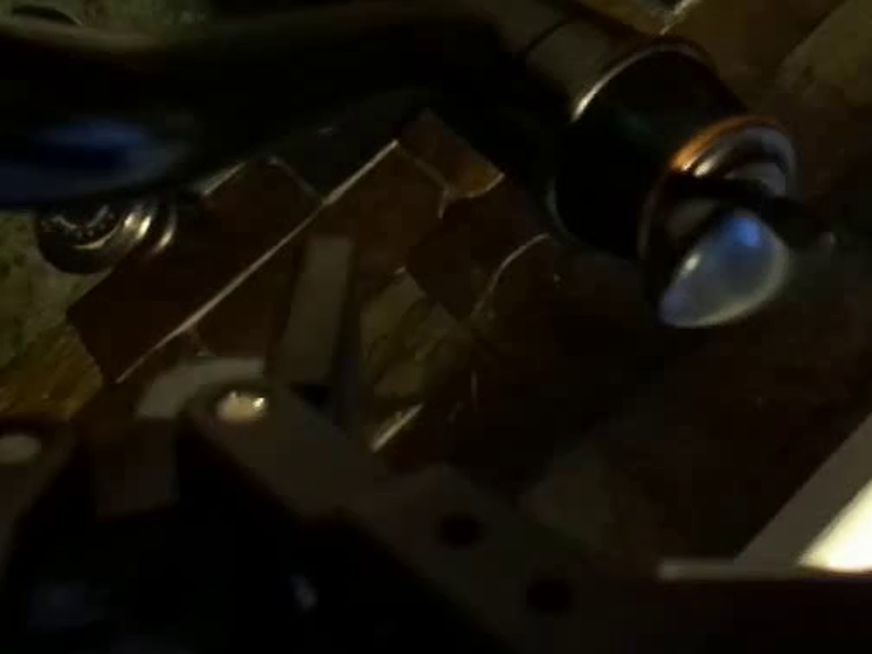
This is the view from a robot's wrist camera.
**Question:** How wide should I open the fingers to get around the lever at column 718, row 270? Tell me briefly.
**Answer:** I'd estimate 31mm.

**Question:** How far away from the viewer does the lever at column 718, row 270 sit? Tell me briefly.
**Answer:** Close to 276mm.

